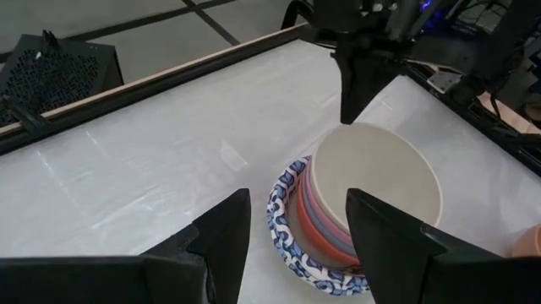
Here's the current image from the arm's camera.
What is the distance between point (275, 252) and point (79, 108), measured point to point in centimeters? 36.7cm
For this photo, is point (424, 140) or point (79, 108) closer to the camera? Point (79, 108)
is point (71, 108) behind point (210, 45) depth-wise Nope
